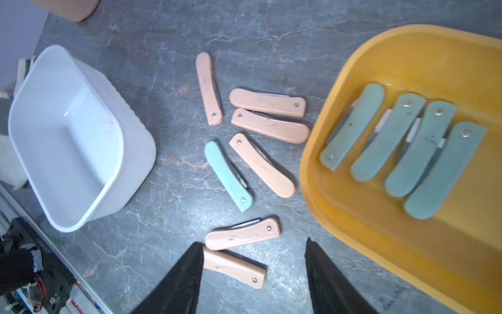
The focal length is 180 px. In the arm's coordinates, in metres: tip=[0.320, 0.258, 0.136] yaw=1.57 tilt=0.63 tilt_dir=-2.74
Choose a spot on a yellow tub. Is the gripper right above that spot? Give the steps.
Yellow tub: pixel (443, 252)
Where the gripper would land: (280, 210)
Gap right in the image ≈ 0.154 m
Gap up in the image ≈ -0.028 m
Image right, in the arm's axes = (cos(yaw), sin(yaw)) = (cos(1.57), sin(1.57)) = (0.001, 1.000)
Image up, in the arm's axes = (-sin(yaw), cos(yaw)) = (-1.000, 0.001)
Move = gap right · image right + gap up · image up = 0.154 · (0.001, 1.000) + (-0.028) · (-1.000, 0.001) = (0.028, 0.154) m
Target = tip + move = (0.320, 0.258) + (0.028, 0.154) = (0.348, 0.412) m
Distance to move = √(0.028² + 0.154²) = 0.157 m
Lined up (within 0.02 m)? 0.157 ≥ 0.02, so no
